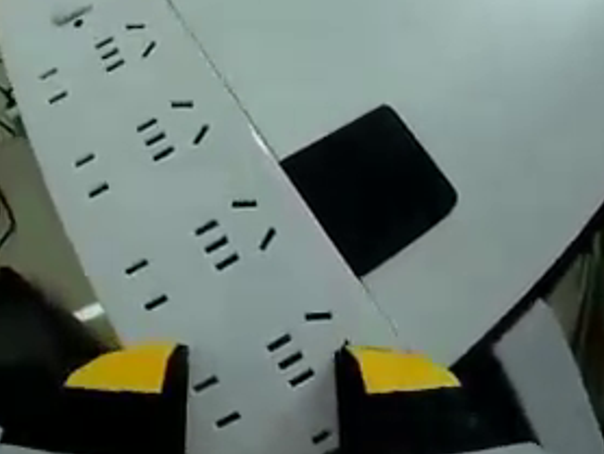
far object point column 214, row 298 vs point column 507, row 7: point column 507, row 7
Euclidean point column 96, row 157–point column 507, row 7 (mm): 221
point column 131, row 35 camera distance (mm): 154
camera range to point column 322, row 387 (mm): 131
